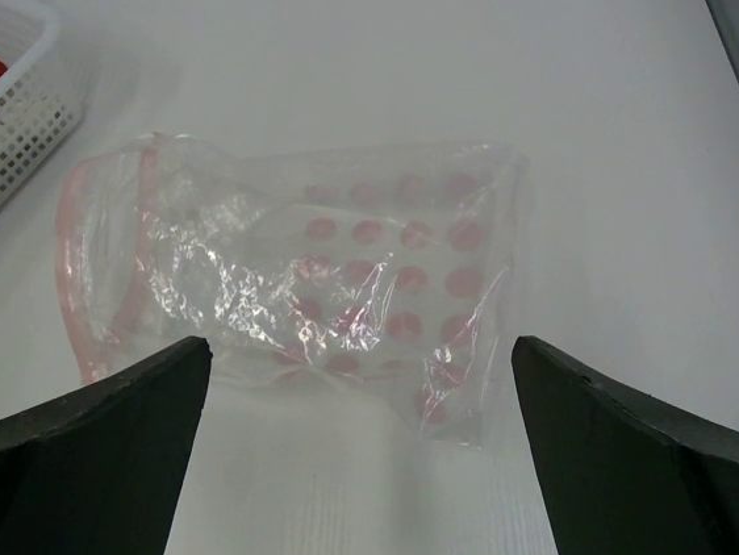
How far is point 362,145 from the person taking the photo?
0.475 m

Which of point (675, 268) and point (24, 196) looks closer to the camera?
point (675, 268)

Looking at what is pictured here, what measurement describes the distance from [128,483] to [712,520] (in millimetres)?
97

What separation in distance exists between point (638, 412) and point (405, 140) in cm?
40.7

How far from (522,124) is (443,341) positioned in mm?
219

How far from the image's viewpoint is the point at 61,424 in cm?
8.1

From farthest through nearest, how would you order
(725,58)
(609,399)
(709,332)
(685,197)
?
1. (725,58)
2. (685,197)
3. (709,332)
4. (609,399)

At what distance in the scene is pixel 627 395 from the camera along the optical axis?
0.103 metres

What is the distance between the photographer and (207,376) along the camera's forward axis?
0.145 metres

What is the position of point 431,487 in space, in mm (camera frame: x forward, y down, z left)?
(343, 140, -42)

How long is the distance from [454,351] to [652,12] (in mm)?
410

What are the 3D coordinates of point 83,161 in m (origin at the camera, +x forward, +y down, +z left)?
(0.470, -0.107, 0.262)

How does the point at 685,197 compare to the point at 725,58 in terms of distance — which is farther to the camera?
the point at 725,58

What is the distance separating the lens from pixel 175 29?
1.909ft

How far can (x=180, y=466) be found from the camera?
127mm

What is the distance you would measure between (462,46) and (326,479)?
42.4 centimetres

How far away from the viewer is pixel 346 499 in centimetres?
34.7

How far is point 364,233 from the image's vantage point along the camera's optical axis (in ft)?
1.422

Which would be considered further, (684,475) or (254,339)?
(254,339)

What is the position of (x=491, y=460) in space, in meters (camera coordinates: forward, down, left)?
(0.346, 0.124, -0.082)

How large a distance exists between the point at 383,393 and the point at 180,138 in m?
0.323

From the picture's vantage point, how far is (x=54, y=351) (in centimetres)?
42.1

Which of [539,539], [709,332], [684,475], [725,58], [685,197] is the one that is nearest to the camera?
[684,475]
